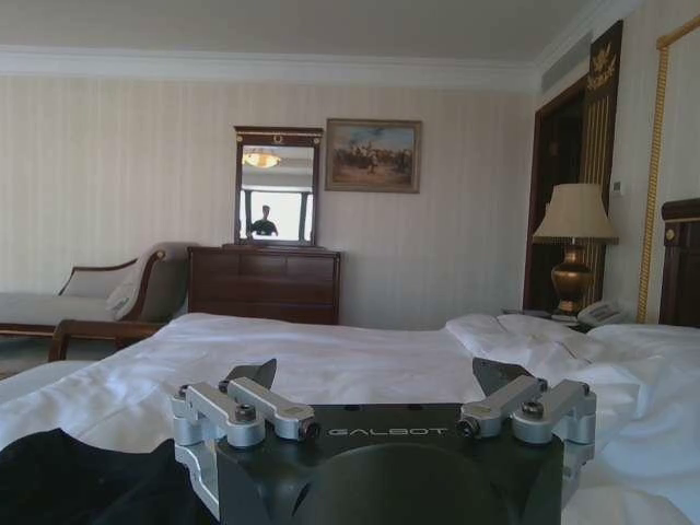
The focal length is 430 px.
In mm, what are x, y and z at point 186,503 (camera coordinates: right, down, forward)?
(-178, 253, 457)

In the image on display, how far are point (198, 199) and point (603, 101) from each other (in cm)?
305.7

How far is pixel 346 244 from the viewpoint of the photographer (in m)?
3.681

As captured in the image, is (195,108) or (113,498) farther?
(195,108)

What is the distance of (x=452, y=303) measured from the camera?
12.103ft

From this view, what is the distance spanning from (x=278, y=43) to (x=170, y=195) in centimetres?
154.2

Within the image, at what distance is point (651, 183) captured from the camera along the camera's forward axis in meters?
2.061

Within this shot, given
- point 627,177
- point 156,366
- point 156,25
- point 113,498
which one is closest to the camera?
point 113,498

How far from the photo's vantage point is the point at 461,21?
2924mm

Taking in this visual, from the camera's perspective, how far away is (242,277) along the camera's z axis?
3.221 metres

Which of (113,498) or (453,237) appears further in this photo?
(453,237)

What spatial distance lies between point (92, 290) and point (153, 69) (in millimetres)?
1943

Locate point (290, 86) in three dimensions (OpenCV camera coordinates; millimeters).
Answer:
(-523, -1526, 3611)

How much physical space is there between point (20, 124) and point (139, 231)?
1.372 m

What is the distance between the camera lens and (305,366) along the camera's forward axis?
1130 millimetres

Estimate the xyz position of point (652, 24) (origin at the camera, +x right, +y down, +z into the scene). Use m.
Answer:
(1.496, -1.215, 2.133)

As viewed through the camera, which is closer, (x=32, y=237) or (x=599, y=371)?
(x=599, y=371)

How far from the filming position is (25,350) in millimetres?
3281

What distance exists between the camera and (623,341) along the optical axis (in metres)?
1.537

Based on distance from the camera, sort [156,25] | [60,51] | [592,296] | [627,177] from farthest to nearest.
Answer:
[60,51] → [156,25] → [592,296] → [627,177]

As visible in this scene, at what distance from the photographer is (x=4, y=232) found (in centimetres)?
372.7

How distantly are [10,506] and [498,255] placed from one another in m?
3.603

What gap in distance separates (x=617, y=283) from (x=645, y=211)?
42.4 cm
